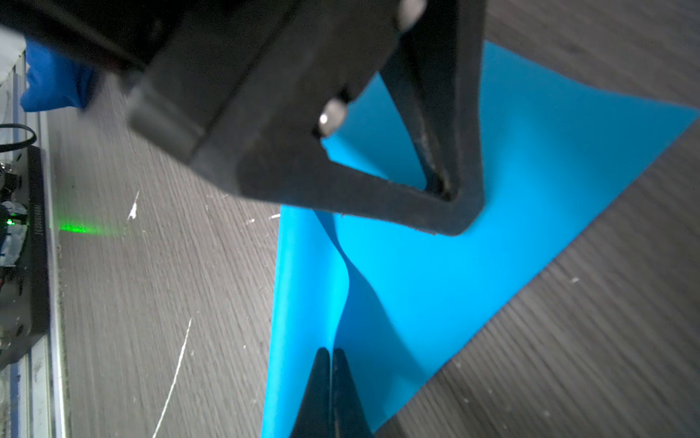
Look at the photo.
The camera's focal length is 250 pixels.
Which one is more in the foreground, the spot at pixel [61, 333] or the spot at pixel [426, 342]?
The spot at pixel [426, 342].
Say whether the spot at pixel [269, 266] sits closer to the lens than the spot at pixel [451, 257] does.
No.
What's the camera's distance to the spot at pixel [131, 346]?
15.2 centimeters.
